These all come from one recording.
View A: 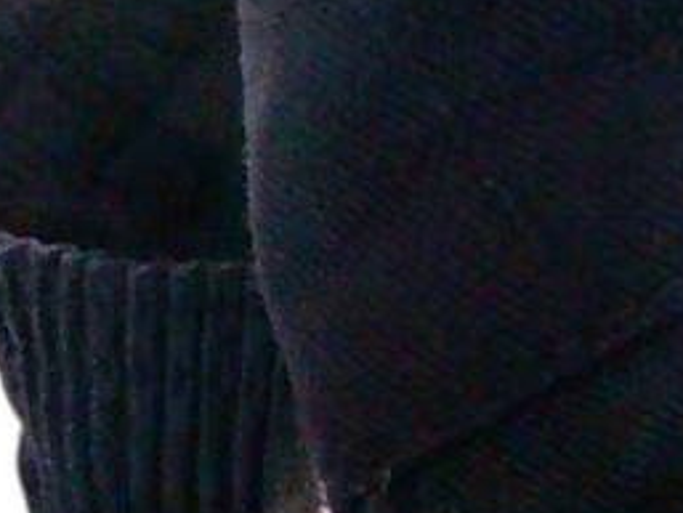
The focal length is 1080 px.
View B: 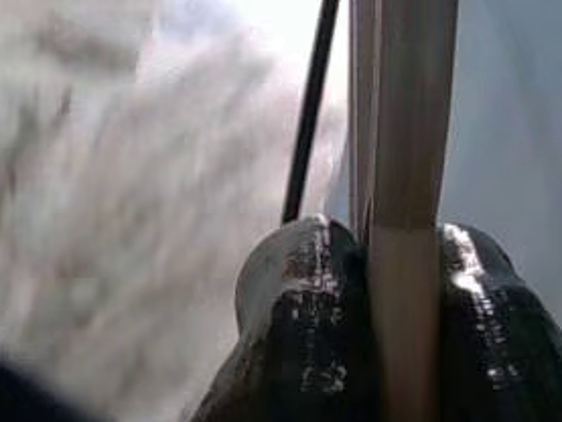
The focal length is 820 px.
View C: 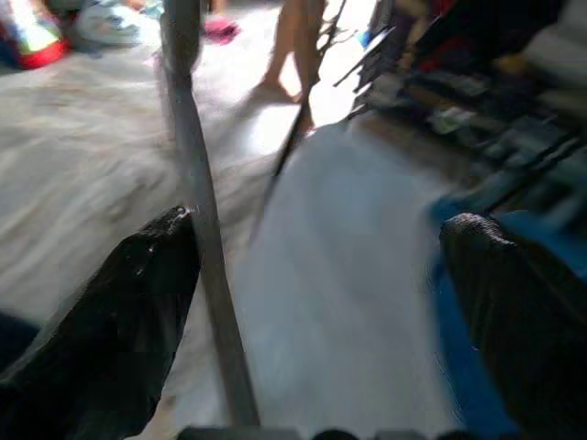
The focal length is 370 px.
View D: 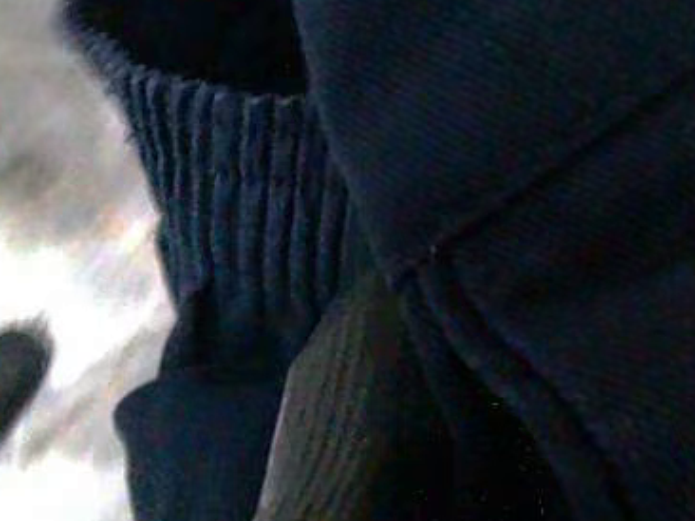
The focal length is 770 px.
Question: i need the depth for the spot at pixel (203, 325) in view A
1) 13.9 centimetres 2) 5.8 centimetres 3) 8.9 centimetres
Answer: 3

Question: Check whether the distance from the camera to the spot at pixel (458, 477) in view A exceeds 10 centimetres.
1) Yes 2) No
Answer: 2

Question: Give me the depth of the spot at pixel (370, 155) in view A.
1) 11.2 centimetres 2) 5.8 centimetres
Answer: 2

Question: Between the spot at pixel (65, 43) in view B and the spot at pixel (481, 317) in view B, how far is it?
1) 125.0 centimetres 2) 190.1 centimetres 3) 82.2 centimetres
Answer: 1

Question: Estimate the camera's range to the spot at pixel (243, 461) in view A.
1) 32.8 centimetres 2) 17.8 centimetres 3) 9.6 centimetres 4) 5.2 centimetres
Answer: 3

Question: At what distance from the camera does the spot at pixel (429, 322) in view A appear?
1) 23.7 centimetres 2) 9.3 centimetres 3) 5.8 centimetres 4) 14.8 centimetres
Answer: 3

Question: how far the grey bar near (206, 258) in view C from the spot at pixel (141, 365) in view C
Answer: 2.9 centimetres

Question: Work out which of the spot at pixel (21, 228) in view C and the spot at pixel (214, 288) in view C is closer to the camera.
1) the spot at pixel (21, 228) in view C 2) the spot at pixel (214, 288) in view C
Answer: 2

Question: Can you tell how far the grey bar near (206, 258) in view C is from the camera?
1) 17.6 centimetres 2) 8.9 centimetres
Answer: 2

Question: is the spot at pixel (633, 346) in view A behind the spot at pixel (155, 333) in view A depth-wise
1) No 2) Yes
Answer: 1

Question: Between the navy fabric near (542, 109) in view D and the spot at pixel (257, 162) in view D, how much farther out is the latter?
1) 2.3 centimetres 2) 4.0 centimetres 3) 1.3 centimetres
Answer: 2

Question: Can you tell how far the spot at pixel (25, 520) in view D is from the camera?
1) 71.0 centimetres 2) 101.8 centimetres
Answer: 1

